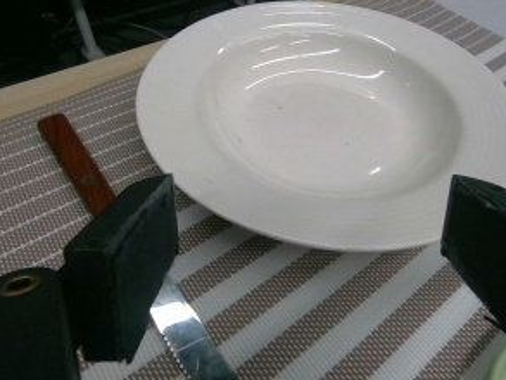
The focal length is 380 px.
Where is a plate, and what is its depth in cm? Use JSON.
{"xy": [316, 111], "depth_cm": 23.7}
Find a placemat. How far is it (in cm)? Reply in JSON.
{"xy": [311, 313], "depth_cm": 16.0}
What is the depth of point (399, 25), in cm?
26.5
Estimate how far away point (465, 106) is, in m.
0.216
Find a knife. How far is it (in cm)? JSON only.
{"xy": [196, 351], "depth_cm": 14.6}
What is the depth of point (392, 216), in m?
0.160
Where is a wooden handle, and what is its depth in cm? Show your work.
Pixel: (78, 164)
Edge pixels: (65, 169), (88, 154)
Apparent size = sqrt((88 - 65)^2 + (169 - 154)^2) = 27 px
True size: about 1.4 cm
Distance = focal length * true size / apparent size = 380 * 1.4 / 27 = 19.7 cm
